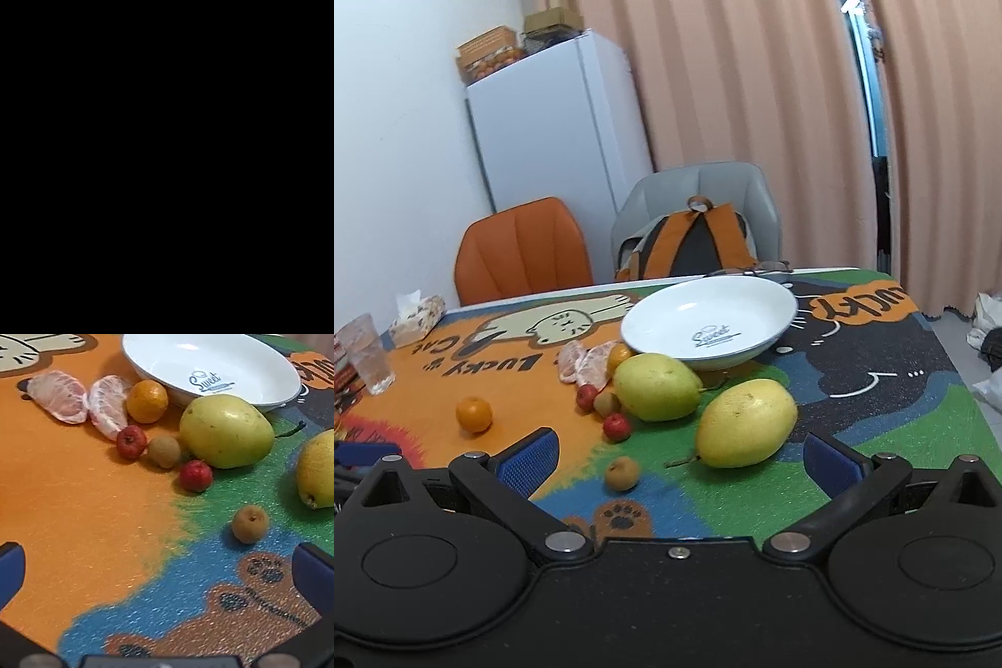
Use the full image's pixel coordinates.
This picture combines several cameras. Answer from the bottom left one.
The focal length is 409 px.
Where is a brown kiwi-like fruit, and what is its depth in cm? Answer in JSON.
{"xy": [164, 450], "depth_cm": 32.6}
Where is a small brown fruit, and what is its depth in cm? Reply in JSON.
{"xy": [251, 524], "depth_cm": 27.3}
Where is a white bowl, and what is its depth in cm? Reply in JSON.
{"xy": [211, 360], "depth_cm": 50.4}
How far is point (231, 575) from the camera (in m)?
0.26
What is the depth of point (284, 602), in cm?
25.0
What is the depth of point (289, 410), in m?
0.46
